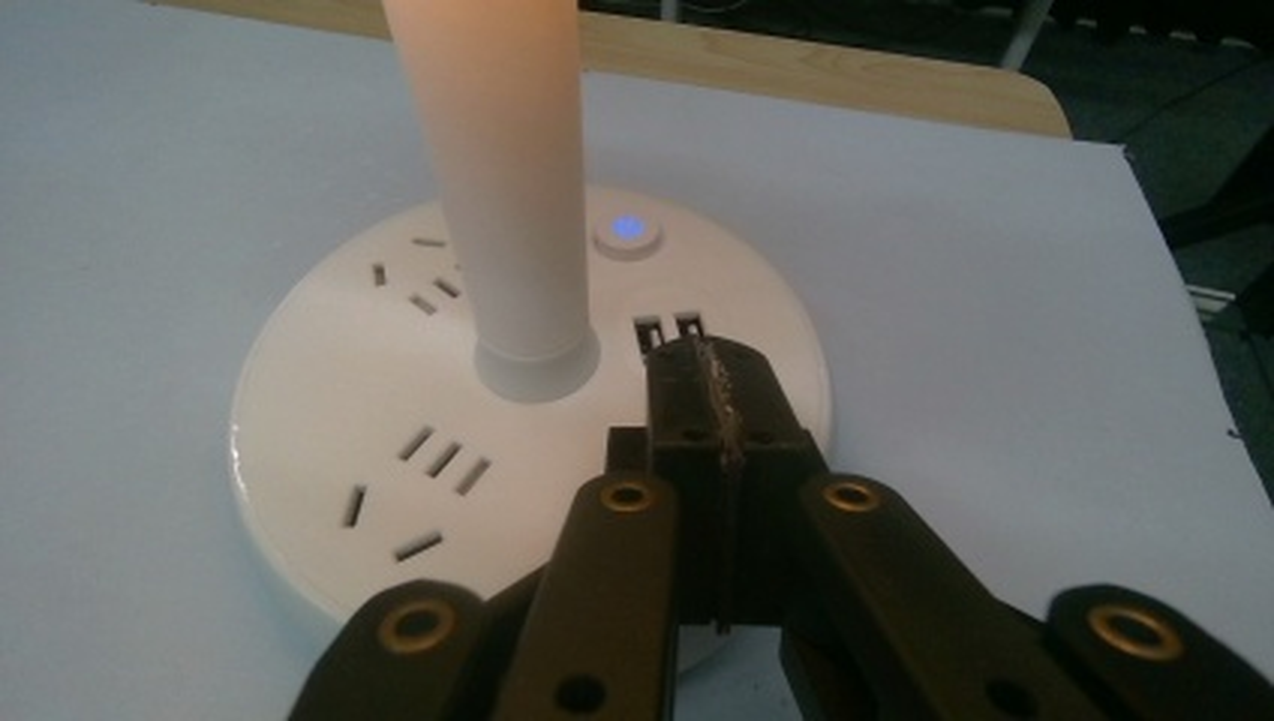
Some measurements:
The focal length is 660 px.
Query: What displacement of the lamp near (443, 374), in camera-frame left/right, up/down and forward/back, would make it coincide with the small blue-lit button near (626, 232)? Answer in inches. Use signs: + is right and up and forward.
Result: (+1.4, +1.3, +1.0)
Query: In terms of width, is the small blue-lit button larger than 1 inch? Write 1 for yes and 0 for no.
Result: 0
